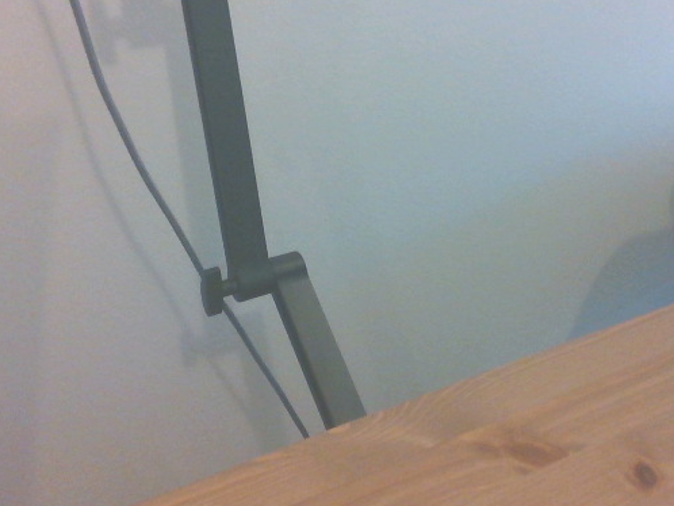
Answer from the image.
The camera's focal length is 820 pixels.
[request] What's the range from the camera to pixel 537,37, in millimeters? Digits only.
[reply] 822
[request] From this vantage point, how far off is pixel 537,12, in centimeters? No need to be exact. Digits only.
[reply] 81
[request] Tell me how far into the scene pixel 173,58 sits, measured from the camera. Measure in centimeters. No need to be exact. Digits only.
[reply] 67
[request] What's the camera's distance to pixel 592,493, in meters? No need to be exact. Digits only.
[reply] 0.43
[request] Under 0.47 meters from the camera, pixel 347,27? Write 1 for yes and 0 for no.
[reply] 0
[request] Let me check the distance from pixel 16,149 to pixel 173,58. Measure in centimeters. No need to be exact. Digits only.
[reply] 14
